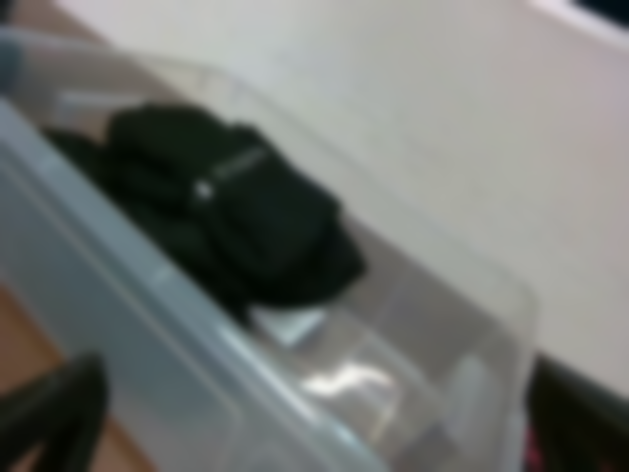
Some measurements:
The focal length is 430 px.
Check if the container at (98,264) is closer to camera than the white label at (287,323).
yes
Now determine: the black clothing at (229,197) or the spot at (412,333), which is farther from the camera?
the spot at (412,333)
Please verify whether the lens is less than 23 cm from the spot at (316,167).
no
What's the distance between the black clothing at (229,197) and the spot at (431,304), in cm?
20.7 cm
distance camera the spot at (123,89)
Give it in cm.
36.4 cm
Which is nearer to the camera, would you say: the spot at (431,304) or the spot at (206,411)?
the spot at (206,411)
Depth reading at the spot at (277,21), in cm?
65.5 cm
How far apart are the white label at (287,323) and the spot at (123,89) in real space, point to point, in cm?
24.4 cm
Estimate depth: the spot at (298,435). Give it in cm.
14.7 cm
